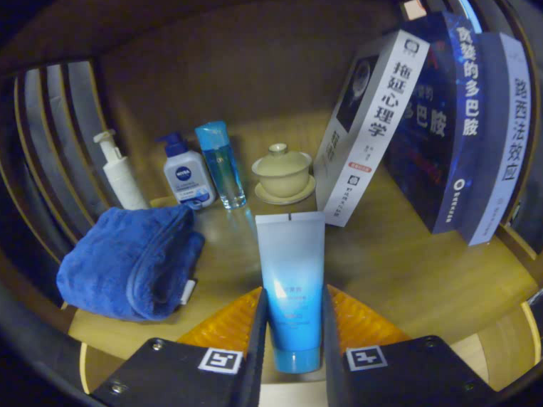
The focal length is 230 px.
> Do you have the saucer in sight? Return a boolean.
True
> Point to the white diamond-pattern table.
There isn't a white diamond-pattern table in this view.
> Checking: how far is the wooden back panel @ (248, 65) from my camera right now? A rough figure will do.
286 mm
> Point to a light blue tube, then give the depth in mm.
(291, 270), 125 mm
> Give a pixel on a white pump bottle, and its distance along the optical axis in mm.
(118, 171), 282 mm
